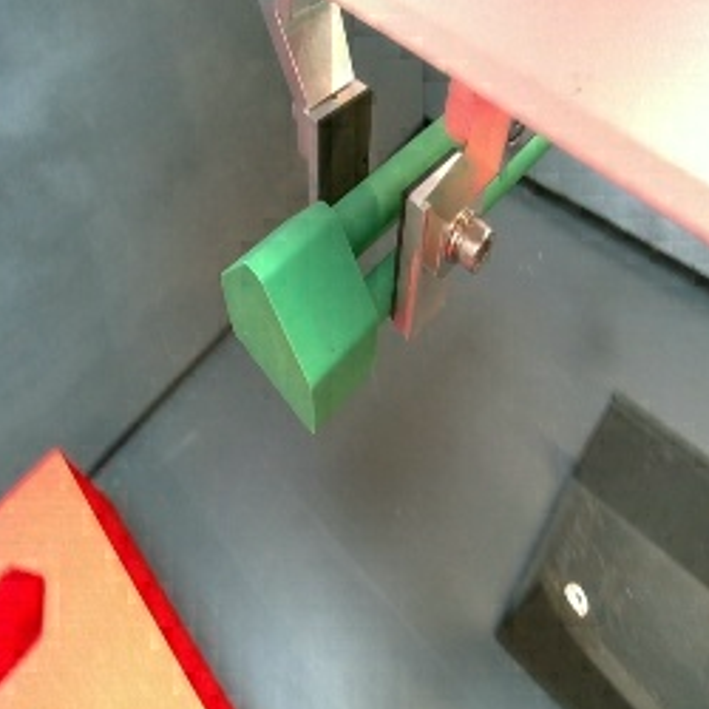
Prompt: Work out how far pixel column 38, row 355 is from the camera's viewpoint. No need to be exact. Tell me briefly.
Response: 0.24 m from the camera.

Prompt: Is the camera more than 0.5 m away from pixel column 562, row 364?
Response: Nope.

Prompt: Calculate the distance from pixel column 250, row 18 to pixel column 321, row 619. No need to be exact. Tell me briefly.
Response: Estimated: 0.28 m.

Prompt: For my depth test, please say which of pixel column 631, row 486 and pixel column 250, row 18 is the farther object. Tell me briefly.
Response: Pixel column 250, row 18 sits farther back.

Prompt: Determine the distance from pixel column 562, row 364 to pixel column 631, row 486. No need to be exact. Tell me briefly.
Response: Just about 0.07 m.

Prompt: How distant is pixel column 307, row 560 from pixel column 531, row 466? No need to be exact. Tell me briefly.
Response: Best guess: 0.13 m.

